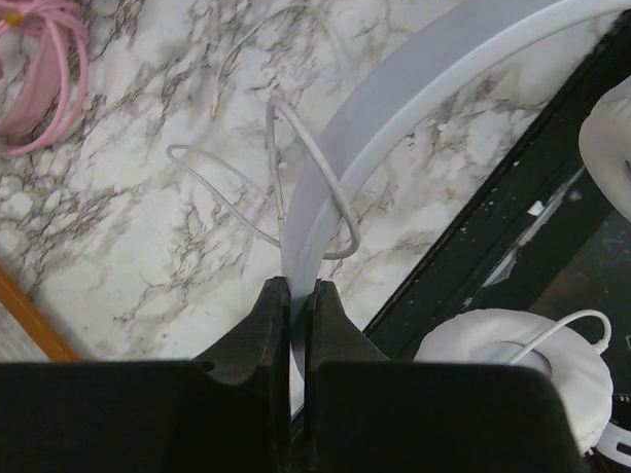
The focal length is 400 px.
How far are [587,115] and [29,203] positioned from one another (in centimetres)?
57.9

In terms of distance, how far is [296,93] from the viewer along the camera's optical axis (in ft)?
1.307

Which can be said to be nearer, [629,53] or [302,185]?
[302,185]

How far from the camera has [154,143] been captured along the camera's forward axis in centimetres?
39.9

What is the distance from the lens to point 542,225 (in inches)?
17.00

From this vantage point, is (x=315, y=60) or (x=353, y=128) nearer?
(x=353, y=128)

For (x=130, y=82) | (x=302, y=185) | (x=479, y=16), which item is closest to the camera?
(x=479, y=16)

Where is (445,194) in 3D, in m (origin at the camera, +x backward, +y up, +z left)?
(-0.423, 0.044, -0.137)

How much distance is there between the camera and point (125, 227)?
0.411m

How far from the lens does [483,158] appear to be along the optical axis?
0.419 m

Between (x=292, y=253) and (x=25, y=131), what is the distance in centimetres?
38.3

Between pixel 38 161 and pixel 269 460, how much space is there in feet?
1.422

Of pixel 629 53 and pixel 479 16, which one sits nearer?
pixel 479 16

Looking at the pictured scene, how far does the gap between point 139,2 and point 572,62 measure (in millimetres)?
434

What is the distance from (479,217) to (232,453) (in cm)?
42.2

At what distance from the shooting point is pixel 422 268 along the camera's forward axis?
0.436 metres

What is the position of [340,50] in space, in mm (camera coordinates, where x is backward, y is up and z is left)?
(-394, 182, -24)

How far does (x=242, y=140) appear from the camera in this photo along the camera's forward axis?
1.322 ft

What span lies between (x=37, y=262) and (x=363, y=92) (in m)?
0.426

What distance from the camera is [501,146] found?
41.8 centimetres

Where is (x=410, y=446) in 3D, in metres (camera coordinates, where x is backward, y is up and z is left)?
(-0.029, -0.015, -0.007)

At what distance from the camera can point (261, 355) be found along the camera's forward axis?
0.259 ft

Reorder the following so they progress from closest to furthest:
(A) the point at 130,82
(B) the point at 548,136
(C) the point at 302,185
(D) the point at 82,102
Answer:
(C) the point at 302,185 → (D) the point at 82,102 → (A) the point at 130,82 → (B) the point at 548,136
